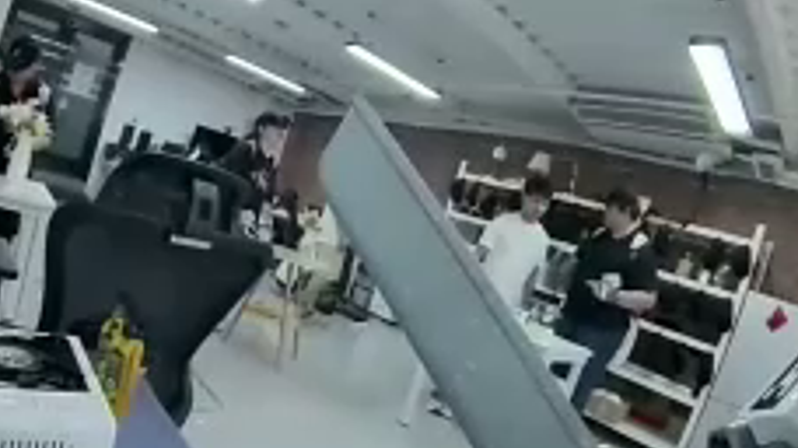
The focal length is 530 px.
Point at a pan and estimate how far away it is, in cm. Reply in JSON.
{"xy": [460, 334], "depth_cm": 19.2}
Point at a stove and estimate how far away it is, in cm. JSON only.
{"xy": [15, 397], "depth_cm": 63.7}
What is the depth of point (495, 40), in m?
3.677
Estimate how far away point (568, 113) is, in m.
4.520
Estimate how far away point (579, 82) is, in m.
4.296
